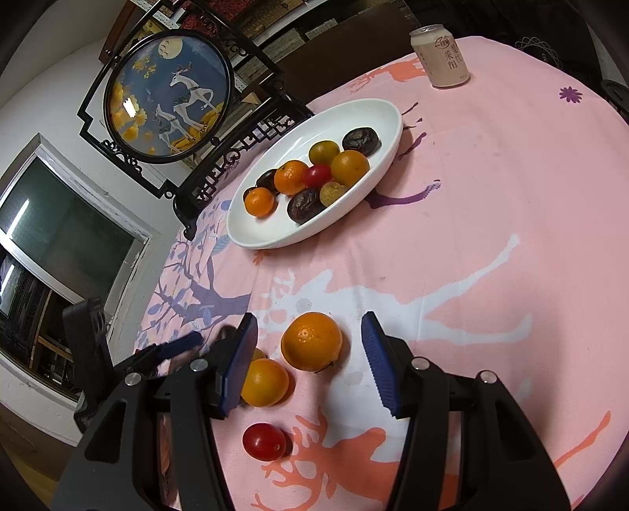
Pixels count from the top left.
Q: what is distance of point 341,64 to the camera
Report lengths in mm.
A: 818 millimetres.
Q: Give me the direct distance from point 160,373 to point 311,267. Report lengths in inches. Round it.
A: 12 inches.
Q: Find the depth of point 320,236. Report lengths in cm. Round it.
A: 23 centimetres.
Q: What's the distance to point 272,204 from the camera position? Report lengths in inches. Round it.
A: 12 inches.
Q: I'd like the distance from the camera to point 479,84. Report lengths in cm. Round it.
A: 20 centimetres.
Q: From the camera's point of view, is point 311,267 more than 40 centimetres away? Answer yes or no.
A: No.
